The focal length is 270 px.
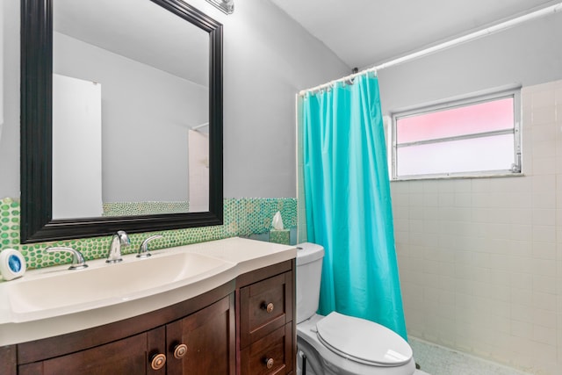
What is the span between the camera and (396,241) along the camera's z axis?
2.35 metres

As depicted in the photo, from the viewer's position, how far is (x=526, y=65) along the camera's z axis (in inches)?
71.2

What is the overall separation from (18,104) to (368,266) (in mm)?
1713

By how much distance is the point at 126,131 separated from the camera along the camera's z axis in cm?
110

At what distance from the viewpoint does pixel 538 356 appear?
1755mm

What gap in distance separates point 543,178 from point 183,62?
2267 mm

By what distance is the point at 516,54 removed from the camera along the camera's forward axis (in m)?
1.84

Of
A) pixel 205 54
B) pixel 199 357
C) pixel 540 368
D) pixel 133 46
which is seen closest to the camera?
pixel 199 357

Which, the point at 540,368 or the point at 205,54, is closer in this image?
the point at 205,54

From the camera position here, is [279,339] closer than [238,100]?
Yes

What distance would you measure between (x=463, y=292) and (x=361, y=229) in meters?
1.10

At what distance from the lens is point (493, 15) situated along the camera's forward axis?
6.06ft

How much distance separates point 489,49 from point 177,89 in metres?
2.15

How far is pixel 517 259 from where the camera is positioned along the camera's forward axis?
1.82 meters

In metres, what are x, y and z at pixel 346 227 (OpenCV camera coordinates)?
(0.42, 0.26, 1.72)

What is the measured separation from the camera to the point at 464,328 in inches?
79.3

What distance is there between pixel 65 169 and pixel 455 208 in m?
2.35

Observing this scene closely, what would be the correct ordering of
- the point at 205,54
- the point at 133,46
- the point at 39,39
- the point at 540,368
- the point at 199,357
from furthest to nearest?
1. the point at 540,368
2. the point at 205,54
3. the point at 133,46
4. the point at 39,39
5. the point at 199,357

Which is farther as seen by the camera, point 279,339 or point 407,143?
point 407,143

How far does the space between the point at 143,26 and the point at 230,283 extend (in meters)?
1.13

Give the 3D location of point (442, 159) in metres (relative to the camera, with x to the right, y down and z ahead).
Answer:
(1.33, -0.23, 2.24)

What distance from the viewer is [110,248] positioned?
0.96 m

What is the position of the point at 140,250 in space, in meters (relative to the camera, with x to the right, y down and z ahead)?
(-0.54, 0.24, 1.04)
